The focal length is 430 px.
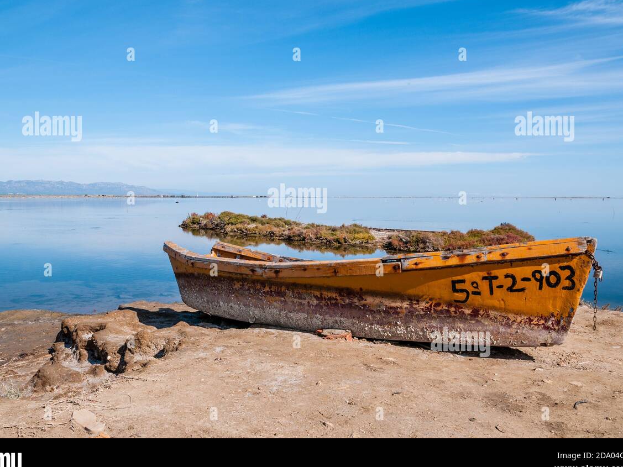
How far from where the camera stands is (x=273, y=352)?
6502 millimetres

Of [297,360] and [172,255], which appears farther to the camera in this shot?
[172,255]

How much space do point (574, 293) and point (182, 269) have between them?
7.51 m

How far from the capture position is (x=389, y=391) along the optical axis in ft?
16.5

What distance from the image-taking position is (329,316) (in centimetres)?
748

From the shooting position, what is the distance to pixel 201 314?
1064 cm

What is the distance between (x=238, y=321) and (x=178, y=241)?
19760 millimetres

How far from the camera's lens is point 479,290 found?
21.0ft

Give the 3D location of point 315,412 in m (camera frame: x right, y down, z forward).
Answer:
(0.04, 1.87, 4.53)

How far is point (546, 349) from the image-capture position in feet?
23.1

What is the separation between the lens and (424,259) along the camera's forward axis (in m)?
6.51

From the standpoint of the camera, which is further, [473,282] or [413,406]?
[473,282]

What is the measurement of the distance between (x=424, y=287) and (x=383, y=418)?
2721 mm

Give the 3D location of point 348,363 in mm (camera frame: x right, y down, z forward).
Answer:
(510, 1809, 6019)

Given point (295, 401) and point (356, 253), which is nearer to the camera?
point (295, 401)

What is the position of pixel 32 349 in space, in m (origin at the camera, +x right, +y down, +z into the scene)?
(-5.63, 2.33, 8.49)

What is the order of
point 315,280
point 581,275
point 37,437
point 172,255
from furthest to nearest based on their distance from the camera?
point 172,255 > point 315,280 > point 581,275 > point 37,437

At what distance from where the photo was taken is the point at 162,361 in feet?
20.3

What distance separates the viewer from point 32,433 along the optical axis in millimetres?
4026

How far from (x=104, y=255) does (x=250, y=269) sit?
15.6 m

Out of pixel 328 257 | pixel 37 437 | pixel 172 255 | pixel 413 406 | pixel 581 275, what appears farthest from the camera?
pixel 328 257

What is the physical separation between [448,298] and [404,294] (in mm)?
646

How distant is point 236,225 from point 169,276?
19.8 meters
